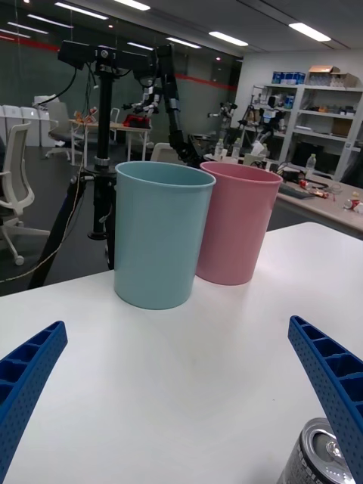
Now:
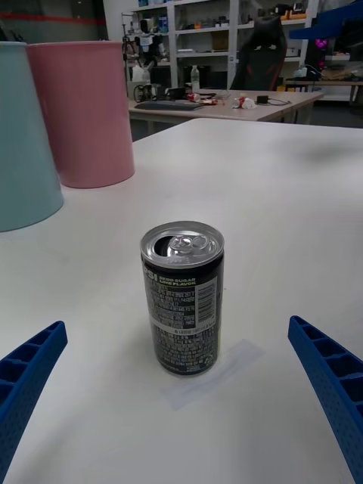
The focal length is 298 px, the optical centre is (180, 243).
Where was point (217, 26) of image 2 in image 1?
[342, 113]
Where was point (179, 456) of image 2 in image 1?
out of view
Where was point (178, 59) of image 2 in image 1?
[293, 133]
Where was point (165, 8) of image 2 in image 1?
[295, 89]
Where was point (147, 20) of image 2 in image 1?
[275, 97]
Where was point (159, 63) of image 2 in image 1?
[274, 133]
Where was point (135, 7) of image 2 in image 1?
[268, 83]
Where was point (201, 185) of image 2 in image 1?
[314, 315]
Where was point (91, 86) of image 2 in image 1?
[248, 211]
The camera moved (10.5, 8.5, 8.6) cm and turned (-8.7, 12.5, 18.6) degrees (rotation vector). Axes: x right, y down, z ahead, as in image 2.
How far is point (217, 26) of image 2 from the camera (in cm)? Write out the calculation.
Match in image 1: (342, 113)
Lens distortion: too large to triangulate
Depth ≈ 607.3 cm
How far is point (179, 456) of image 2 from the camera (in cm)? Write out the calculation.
Match in image 1: out of view, so can't triangulate
Depth ≈ 17.4 cm
